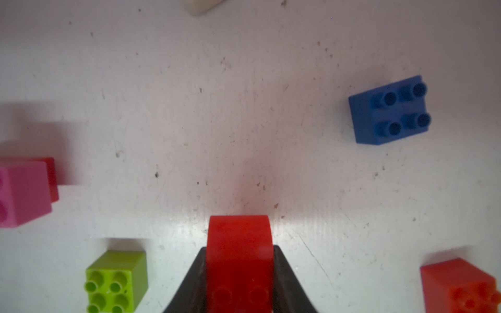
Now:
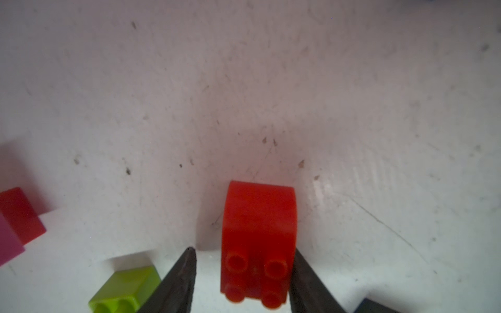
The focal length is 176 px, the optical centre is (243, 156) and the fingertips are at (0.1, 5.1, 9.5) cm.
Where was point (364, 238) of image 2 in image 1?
[301, 264]
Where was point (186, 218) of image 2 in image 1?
[187, 221]
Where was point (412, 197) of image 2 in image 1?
[332, 244]
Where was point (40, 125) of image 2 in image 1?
[99, 120]
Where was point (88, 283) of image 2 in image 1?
[78, 255]
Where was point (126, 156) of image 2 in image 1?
[160, 164]
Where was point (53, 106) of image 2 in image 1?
[118, 112]
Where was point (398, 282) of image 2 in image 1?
[316, 300]
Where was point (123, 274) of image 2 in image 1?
[117, 254]
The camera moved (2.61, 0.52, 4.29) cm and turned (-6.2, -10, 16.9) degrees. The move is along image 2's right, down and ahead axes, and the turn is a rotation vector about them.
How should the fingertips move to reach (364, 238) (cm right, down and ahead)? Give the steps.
Match in image 1: (301, 264)
Lens distortion: small, but non-square pixels can throw off triangulation
Depth ≈ 9.1 cm
Right of the camera ≈ 6.3 cm
Down from the camera ≈ 4.0 cm
From the fingertips = (right, down, depth) − fingertips = (6.3, 4.0, 9.1) − (0.1, 5.1, 9.5) = (6.2, -1.1, -0.4) cm
Is that point where the fingertips would close? no
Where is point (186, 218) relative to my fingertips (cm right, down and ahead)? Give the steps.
Match in image 1: (187, 221)
Lens distortion: small
Without the rotation = (187, 221) rotated by (6.2, 10, -16.9) degrees = (237, 207)
Disparity in x = 237 − 186 = 51 px
Pixels from centre = 237 − 243 = -6 px
Depth = (focal length × move right − pixels from centre × move ahead) / disparity = (176 × 2.61 − (-6) × 4.29) / 51 = (459.36 − (-25.74)) / 51 = 485.1 / 51 = 9.5 cm
Right of the camera ≈ -3.1 cm
Down from the camera ≈ 3.2 cm
From the fingertips = (right, down, depth) − fingertips = (-3.1, 3.2, 9.5) − (0.1, 5.1, 9.5) = (-3.2, -1.9, 0.0) cm
Is that point where the fingertips would close? maybe
